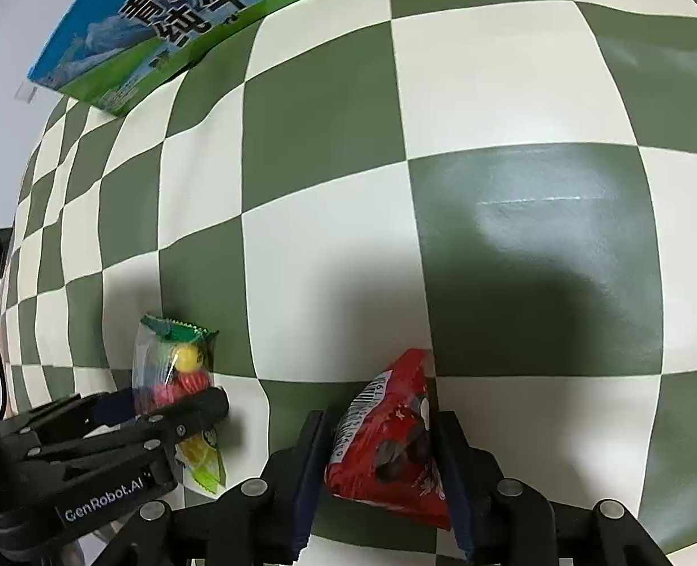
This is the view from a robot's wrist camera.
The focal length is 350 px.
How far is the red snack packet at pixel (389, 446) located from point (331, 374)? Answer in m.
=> Roughly 0.043 metres in a straight line.
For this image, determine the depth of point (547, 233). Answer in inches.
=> Point (547, 233) sits about 3.6 inches away.
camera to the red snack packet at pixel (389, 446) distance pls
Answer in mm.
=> Roughly 84 millimetres.
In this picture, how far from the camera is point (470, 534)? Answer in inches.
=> About 2.1 inches.
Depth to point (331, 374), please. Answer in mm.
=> Depth: 123 millimetres.
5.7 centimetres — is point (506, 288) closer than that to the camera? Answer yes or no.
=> No.
